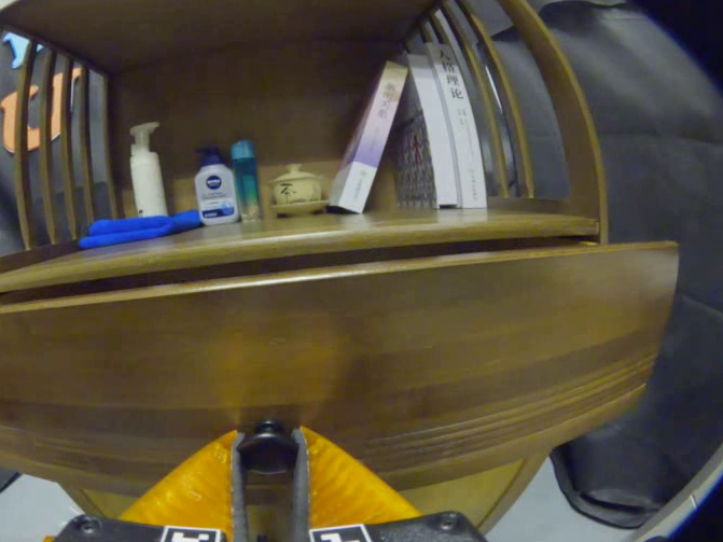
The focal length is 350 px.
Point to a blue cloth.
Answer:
[140,228]

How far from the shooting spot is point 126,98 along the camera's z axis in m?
0.423

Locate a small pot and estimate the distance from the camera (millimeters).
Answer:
[296,189], 451 millimeters

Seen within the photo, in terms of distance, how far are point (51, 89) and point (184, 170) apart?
0.277 meters

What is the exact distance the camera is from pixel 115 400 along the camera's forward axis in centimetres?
11.1

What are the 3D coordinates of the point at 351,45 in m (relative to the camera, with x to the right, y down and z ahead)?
(0.020, -0.454, 0.485)

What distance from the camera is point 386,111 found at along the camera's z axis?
37.4 cm

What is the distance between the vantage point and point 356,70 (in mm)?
499

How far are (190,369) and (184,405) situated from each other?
0.021 m

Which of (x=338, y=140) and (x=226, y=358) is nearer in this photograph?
(x=226, y=358)

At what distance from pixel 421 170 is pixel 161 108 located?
0.430 meters

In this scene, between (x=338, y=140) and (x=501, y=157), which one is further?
(x=338, y=140)

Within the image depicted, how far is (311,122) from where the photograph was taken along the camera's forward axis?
1.672 feet

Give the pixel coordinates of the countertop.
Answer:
[324,230]

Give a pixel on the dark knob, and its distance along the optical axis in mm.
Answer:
[267, 445], 108 mm

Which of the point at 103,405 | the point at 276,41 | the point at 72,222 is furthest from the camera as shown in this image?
the point at 276,41

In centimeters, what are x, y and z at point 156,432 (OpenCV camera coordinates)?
(-8.7, 8.3, 11.8)

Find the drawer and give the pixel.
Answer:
[281,356]

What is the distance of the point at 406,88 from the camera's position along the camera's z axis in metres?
0.393

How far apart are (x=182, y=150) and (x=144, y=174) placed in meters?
0.101

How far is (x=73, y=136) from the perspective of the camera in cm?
34.0

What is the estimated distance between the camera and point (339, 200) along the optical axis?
39.4cm
